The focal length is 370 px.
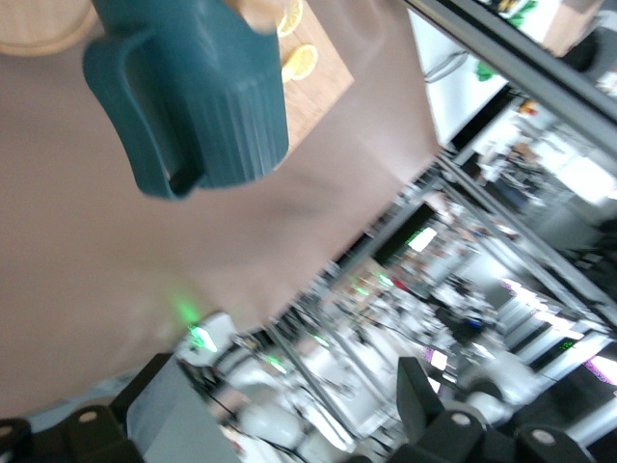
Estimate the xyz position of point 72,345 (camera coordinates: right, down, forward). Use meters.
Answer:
(-0.503, 0.232, 0.780)

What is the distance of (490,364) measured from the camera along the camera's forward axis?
97.4 centimetres

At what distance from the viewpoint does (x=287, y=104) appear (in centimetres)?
63.8

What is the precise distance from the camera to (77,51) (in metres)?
0.369

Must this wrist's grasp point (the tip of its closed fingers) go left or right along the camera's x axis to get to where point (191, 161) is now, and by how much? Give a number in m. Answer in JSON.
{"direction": "left", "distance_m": 0.057}

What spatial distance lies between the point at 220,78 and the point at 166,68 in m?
0.025

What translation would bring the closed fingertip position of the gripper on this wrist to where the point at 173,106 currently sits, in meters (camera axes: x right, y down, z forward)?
(-0.058, -0.126, 0.020)

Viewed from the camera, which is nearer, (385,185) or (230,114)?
(230,114)

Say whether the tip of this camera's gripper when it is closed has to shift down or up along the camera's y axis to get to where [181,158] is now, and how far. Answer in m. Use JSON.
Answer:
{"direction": "up", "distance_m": 0.105}

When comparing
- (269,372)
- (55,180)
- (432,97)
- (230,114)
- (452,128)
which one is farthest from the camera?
(452,128)

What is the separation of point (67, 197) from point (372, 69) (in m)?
0.601

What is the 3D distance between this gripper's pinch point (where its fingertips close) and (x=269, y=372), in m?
1.146

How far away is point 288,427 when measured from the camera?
1.065m

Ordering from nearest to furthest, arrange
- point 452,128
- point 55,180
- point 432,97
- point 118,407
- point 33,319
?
point 118,407
point 55,180
point 33,319
point 432,97
point 452,128

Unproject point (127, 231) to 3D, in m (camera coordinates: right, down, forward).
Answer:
(-0.309, -0.006, 0.627)

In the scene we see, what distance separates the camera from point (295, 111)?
26.37 inches

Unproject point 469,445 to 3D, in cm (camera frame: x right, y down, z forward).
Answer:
(4.1, 5.4, 9.6)

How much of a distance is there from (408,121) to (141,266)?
2.750ft

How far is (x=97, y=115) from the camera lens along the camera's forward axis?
1.421 feet

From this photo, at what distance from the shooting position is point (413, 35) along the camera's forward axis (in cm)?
76.8

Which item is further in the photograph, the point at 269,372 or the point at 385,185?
the point at 385,185

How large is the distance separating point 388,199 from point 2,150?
4.792 feet

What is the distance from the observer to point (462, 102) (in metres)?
1.344

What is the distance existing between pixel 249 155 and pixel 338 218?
1.182 meters

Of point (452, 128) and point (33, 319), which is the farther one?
point (452, 128)

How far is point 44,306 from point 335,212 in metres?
0.888

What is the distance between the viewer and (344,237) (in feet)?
5.410
